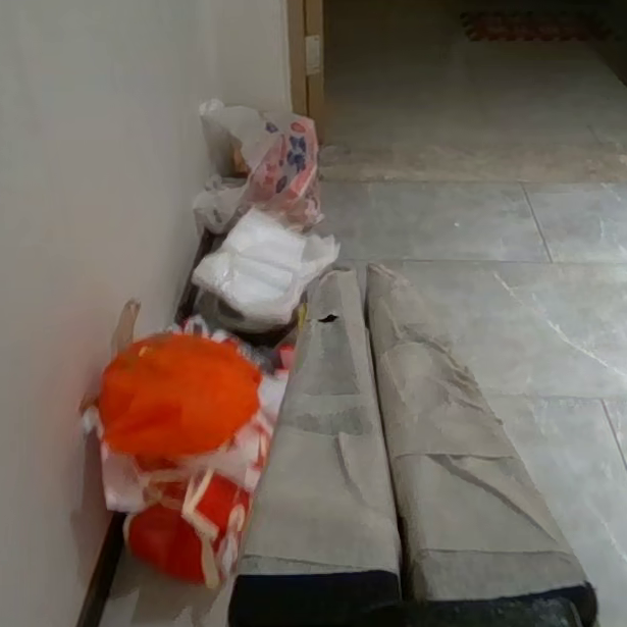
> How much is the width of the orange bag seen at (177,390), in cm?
19.1 centimeters
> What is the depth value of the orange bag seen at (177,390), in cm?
75.9 centimeters
